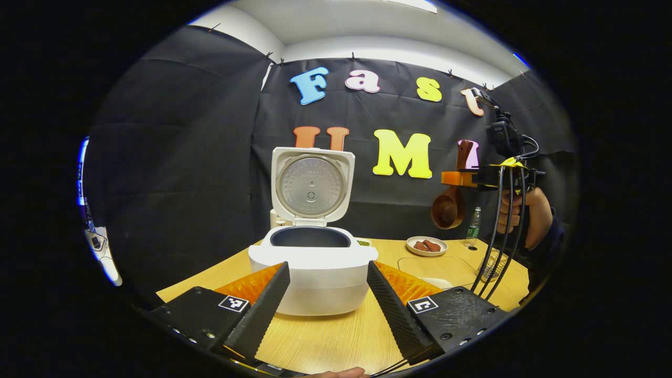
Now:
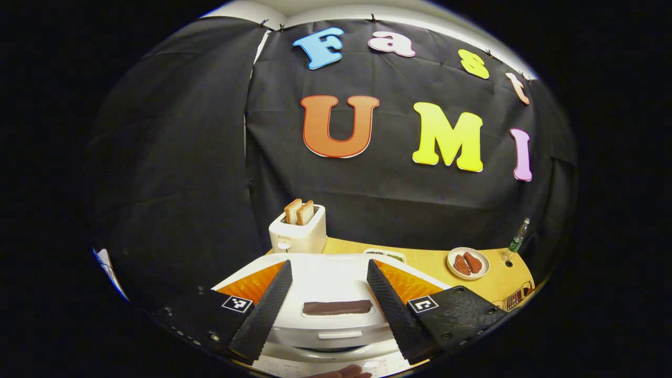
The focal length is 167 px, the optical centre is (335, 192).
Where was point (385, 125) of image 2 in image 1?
[352, 148]
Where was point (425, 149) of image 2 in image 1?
[382, 164]
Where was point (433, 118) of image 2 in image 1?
[389, 141]
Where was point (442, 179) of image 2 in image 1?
[399, 185]
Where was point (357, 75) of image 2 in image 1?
[335, 111]
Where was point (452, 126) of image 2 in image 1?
[404, 145]
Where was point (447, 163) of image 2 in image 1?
[400, 173]
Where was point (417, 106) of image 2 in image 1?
[376, 133]
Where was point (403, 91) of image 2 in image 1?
[367, 121]
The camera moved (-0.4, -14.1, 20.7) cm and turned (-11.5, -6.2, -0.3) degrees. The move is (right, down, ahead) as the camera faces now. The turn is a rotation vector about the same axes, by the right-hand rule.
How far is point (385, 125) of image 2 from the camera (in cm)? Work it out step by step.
In image 1: (352, 148)
Lens distortion: too large to triangulate
Estimated depth ~ 54.7 cm
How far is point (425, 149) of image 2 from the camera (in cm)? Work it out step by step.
In image 1: (382, 164)
Lens distortion: too large to triangulate
Estimated depth ~ 54.0 cm
